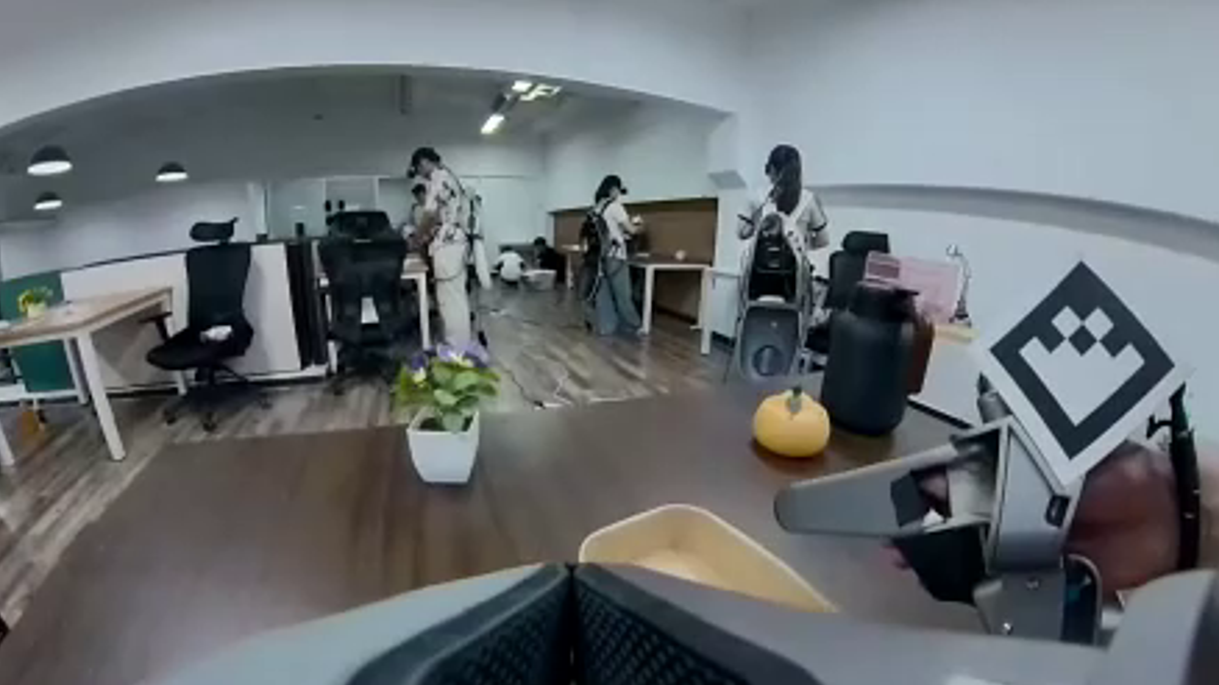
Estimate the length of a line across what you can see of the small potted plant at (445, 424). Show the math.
True size ≈ 14.5 cm
Opposite edges: (445, 349), (445, 483)
Apparent size = 483 - 349 = 134 px
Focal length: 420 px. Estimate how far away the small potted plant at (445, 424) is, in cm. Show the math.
Distance from the camera = focal length * true size / apparent size = 420 * 14.5 / 134 = 45.4 cm
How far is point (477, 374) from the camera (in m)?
0.429
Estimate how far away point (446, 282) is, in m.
3.044
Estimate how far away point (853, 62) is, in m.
2.178
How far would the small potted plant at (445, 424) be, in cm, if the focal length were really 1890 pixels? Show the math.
Distance from the camera = focal length * true size / apparent size = 1890 * 14.5 / 134 = 204.5 cm
